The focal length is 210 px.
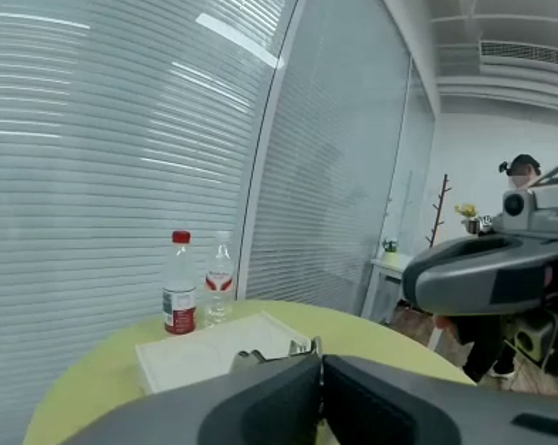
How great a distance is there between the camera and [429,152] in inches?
77.74

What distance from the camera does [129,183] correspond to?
17.87 inches

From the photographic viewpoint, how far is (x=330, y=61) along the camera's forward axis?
77.1cm

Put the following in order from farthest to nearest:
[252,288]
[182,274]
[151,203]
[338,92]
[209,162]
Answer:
[338,92] → [252,288] → [209,162] → [151,203] → [182,274]

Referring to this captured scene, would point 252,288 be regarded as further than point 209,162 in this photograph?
Yes

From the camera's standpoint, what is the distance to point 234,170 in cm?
62.6

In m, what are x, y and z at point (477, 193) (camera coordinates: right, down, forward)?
(2.129, -0.397, 1.742)

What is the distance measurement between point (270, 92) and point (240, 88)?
3.86 inches

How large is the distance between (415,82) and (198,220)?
1.92m

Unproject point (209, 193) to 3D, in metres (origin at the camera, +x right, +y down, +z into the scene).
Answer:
(-0.190, -0.081, 0.589)

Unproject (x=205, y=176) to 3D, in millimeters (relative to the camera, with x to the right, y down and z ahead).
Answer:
(-196, -124, 572)

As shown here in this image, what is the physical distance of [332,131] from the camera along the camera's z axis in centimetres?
86.0

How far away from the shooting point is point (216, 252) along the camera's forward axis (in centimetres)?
43.7

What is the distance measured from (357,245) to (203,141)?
3.171ft

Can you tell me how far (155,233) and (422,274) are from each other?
0.56m

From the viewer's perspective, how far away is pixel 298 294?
0.90 meters

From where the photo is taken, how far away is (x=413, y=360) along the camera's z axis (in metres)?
0.38

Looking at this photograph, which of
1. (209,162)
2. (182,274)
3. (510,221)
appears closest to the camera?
(510,221)

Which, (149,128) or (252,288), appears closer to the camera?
(149,128)

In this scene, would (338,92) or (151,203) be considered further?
(338,92)

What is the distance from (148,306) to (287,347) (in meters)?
0.41

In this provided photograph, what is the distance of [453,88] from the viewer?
174.4 centimetres

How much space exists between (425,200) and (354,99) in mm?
1778
